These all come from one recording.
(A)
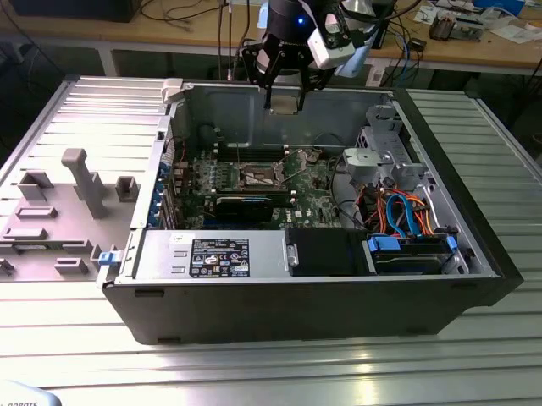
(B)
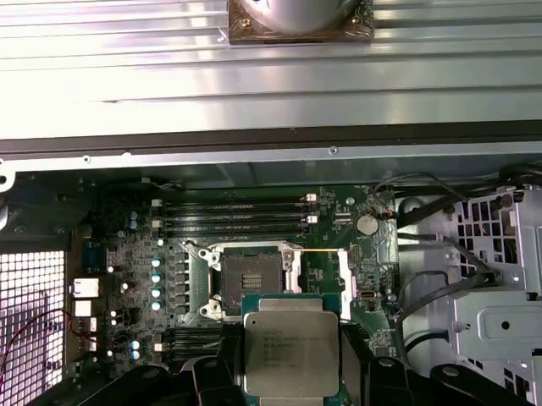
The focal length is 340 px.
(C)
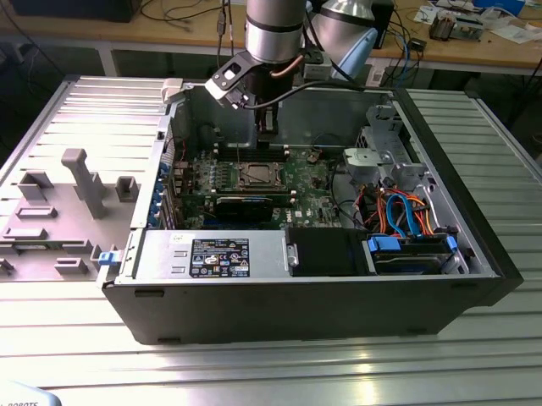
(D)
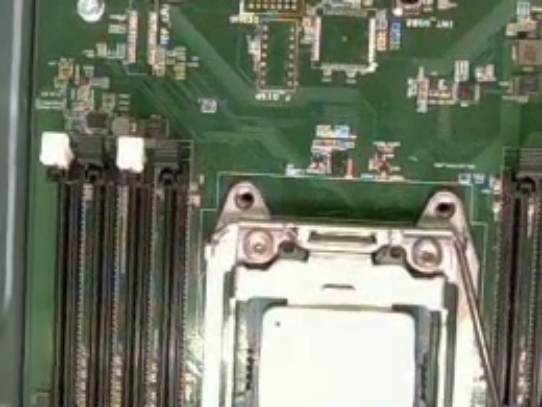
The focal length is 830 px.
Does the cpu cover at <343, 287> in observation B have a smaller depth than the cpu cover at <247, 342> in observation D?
No.
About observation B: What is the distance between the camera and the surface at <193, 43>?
~377 mm.
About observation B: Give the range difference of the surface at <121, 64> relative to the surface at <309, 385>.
~228 mm.
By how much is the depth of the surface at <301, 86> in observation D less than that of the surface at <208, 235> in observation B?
99 mm.
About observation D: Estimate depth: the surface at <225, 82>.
~232 mm.
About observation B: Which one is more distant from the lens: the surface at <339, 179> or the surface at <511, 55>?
The surface at <511, 55>.
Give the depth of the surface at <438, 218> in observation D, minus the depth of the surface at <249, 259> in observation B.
-95 mm.
